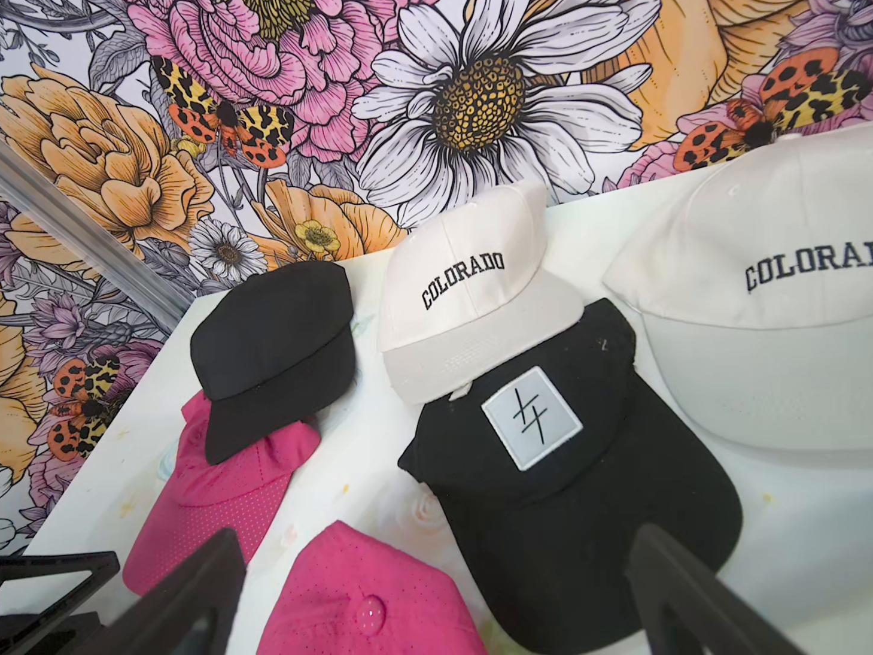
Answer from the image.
Determine if the end effector, advanced 5 inches along its pointing direction, would still be short of the black cap at x=544, y=524.
Answer: no
Determine if the end effector, advanced 1.9 inches along its pointing direction, would still be short of the fabric at x=365, y=599.
Answer: yes
Need the vertical delta between the gripper's pointing axis and the fabric at x=365, y=599 in gripper coordinates. (Unit: inches) No need to be exact. Write numbers in words.
Answer: down five inches
left or right to line up w/ the fabric at x=365, y=599?
Answer: left
Is the black cap at x=544, y=524 leftwards compared to the claw?
Answer: no
